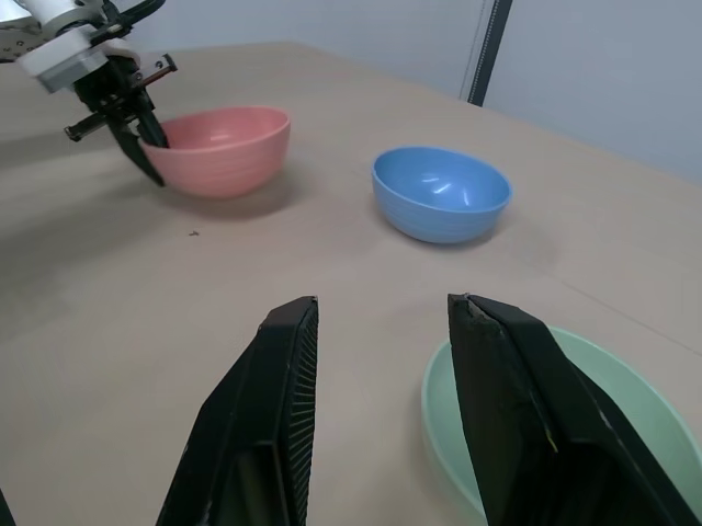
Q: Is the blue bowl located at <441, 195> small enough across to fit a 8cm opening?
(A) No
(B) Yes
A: A
